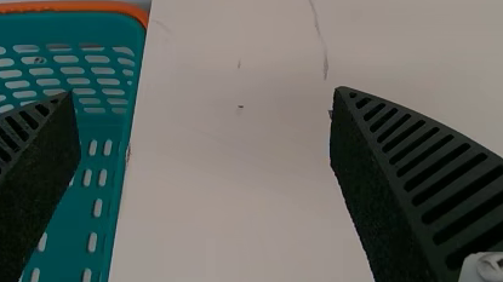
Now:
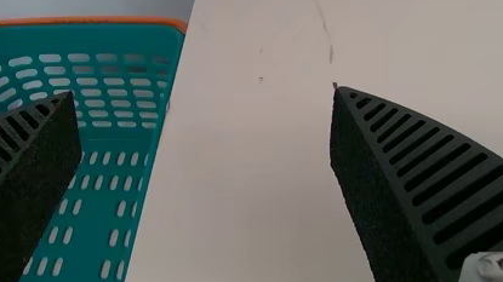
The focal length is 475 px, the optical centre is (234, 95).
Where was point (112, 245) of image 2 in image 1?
[91, 250]
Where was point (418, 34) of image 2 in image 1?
[432, 31]
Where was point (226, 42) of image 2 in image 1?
[194, 53]
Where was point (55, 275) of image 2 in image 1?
out of view
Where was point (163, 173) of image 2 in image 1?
[126, 247]
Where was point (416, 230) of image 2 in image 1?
on the gripper
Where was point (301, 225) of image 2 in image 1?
out of view
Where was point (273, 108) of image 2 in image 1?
[255, 148]
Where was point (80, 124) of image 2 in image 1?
hidden
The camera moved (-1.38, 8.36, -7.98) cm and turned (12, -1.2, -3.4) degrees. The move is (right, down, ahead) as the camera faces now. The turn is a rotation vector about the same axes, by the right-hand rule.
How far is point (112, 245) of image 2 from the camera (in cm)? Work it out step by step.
Same point in image 1: (91, 250)
Lens distortion: small
With the camera's turn undone = (91, 250) rotated by (-12, 1.2, 3.4) degrees = (76, 359)
Parallax in y = 359 - 245 = 114 px
Pixels from centre = 359 - 95 = 264 px
Depth = (focal length · move down - pixels from centre · move ahead) / parallax = (475 · 8.36 - 264 · (-7.98)) / 114 = (3971 - (-2106.72)) / 114 = 6077.72 / 114 = 53.3 cm
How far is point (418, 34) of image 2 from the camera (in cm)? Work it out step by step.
Same point in image 1: (432, 31)
Lens distortion: small
With the camera's turn undone = (432, 31) rotated by (-12, 1.2, 3.4) degrees = (444, 143)
Parallax in y = 143 - 34 = 109 px
Pixels from centre = 143 - 95 = 48 px
Depth = (focal length · move down - pixels from centre · move ahead) / parallax = (475 · 8.36 - 48 · (-7.98)) / 109 = (3971 - (-383.04)) / 109 = 4354.04 / 109 = 39.9 cm
